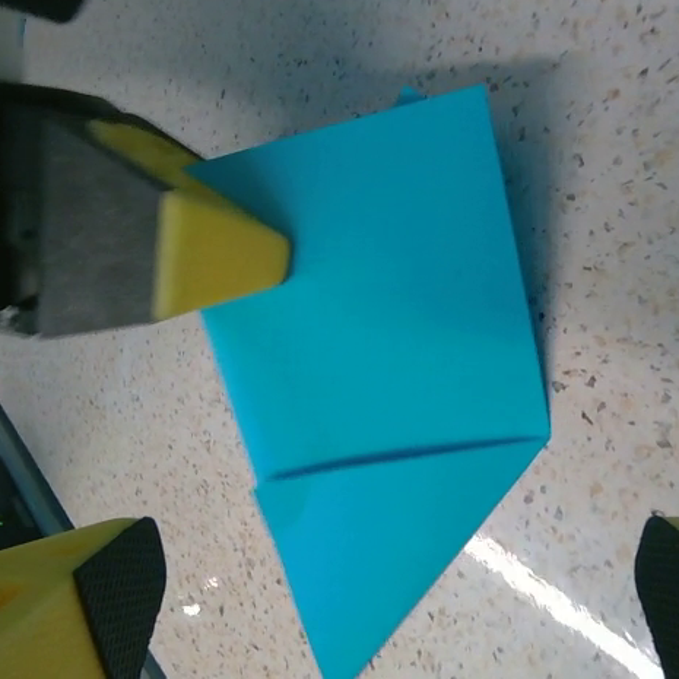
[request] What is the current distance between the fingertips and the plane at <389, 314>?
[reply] Something like 8.3 centimeters.
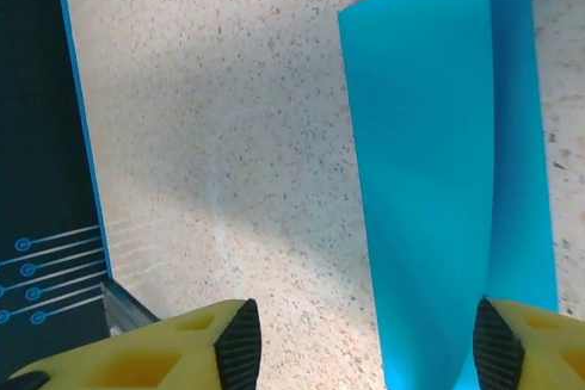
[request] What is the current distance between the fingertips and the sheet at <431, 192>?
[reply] Something like 11.9 centimeters.
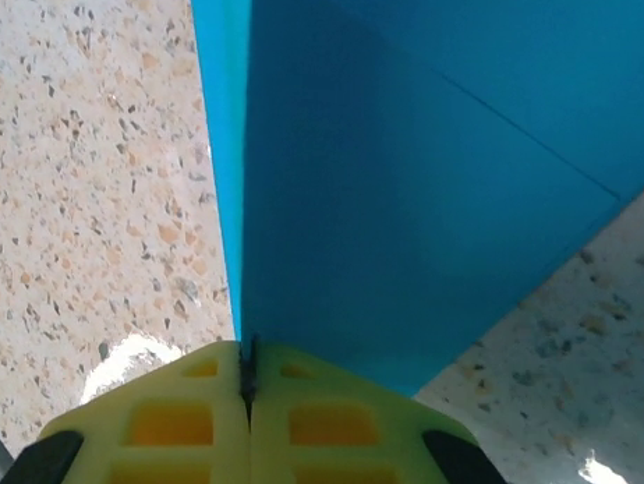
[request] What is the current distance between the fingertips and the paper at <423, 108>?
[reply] Something like 5.2 centimeters.
